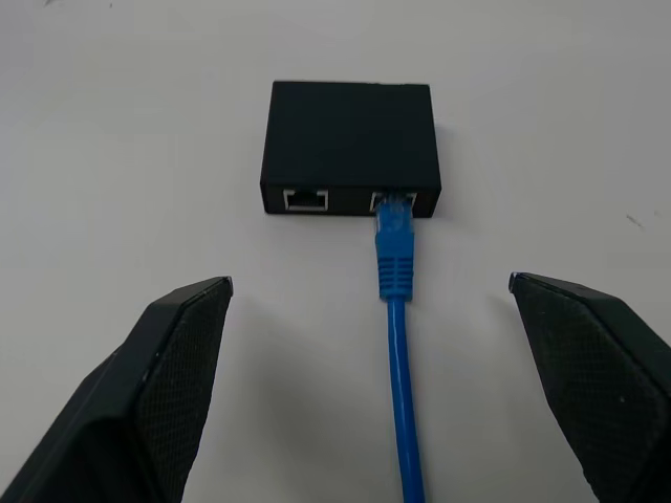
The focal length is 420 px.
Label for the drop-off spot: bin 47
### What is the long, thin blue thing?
It is a network cable with a blue plug boot.

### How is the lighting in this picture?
Dim and soft, with faint shadows

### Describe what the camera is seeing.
A small black box with two ports on its front sits on a pale, plain surface, with a blue cable plugged into the right-hand port. The dark, textured fingers of a gripper reach in from the lower left and lower right, on either side of the cable.

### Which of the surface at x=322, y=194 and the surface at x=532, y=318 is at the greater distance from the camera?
surface at x=322, y=194

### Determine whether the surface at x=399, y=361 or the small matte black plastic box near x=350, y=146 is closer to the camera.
surface at x=399, y=361

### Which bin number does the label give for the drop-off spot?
Bin 47

